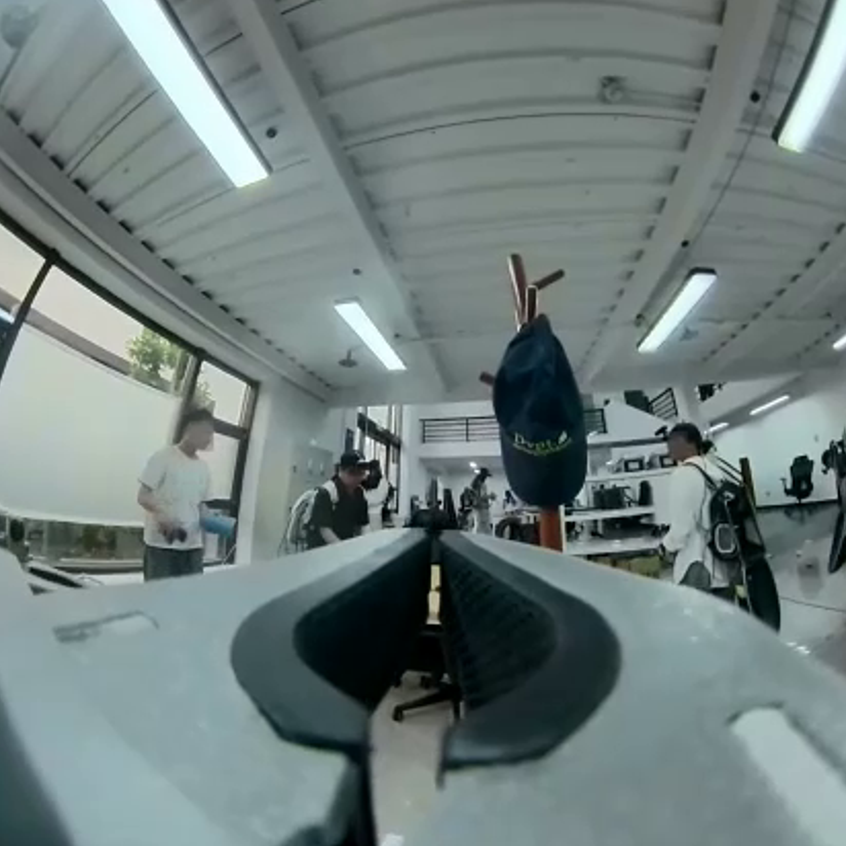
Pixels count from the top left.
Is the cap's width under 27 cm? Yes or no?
Yes.
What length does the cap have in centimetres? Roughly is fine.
I'd put the cap at 27 cm.
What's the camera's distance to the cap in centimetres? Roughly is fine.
Depth: 39 cm.
